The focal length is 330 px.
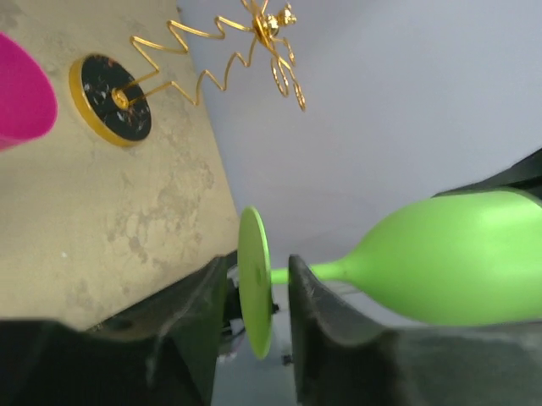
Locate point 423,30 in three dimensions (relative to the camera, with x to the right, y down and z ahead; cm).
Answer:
(34.9, -41.3, 76.4)

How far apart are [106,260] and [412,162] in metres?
0.69

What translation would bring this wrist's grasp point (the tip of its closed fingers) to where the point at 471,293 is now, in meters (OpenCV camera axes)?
(0.109, 0.021, 0.020)

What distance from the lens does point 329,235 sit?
2.884ft

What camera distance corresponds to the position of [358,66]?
81.6cm

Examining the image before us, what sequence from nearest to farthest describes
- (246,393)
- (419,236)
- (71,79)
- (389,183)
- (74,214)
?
(419,236) → (74,214) → (71,79) → (246,393) → (389,183)

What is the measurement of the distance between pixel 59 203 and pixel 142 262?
0.519ft

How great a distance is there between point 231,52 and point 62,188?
65.1 cm

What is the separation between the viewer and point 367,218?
2.771ft

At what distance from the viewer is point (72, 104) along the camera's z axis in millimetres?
481

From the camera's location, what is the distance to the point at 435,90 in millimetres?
768

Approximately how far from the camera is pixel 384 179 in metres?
0.82

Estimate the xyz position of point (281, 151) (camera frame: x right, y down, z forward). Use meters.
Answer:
(0.017, -0.146, 0.891)

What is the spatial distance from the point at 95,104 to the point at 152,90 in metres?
0.21

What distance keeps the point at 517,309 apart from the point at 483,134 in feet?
2.36

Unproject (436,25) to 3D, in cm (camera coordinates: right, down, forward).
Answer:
(37.4, -41.8, 75.5)

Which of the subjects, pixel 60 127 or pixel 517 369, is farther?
pixel 60 127

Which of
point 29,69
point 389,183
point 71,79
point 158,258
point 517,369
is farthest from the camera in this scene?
point 389,183

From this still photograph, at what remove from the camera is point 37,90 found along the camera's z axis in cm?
25.7

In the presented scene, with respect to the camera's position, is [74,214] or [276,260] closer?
[74,214]

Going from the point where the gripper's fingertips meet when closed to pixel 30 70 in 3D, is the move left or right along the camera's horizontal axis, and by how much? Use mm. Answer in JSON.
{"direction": "left", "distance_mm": 182}

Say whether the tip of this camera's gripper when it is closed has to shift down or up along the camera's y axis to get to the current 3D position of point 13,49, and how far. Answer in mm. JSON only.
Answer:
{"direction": "up", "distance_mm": 141}

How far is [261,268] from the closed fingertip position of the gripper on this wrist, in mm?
14

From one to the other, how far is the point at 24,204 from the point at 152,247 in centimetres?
21.5

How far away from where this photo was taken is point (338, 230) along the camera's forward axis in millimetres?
870

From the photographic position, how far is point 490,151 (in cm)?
74.6
